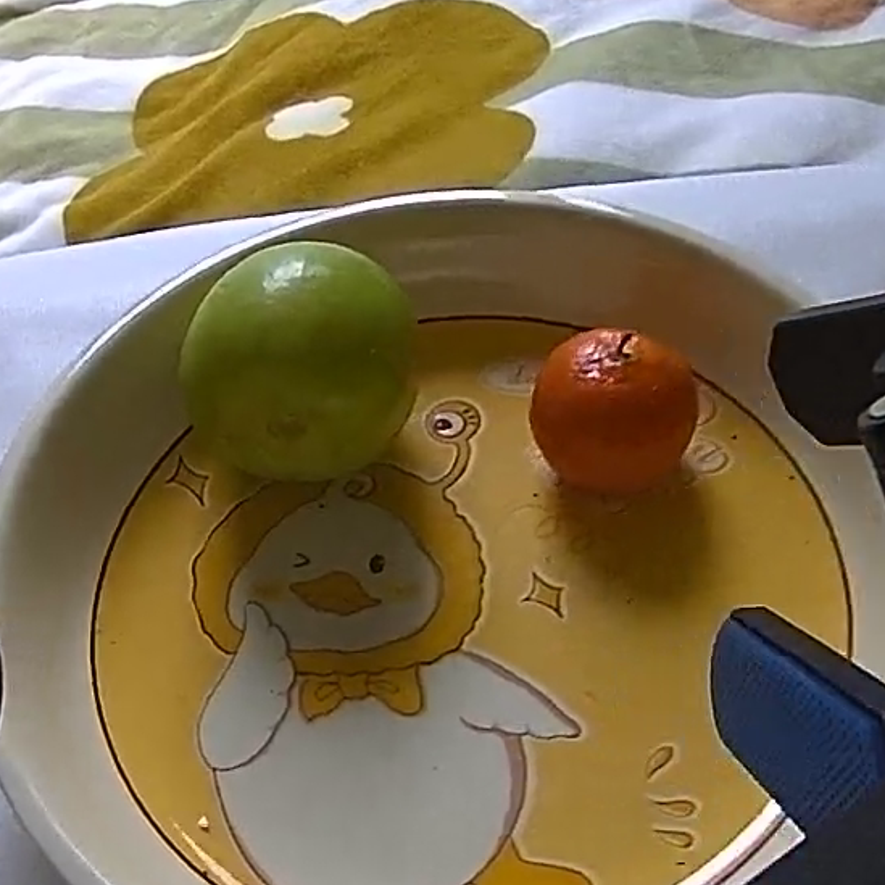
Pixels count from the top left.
1. Splitting the photo down the middle, which half would be safe to throw away if the round green apple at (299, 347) is needed, left or right?
right
2. If this image were split down the middle into two tiles, which tile would hold the round green apple, right or left?
left
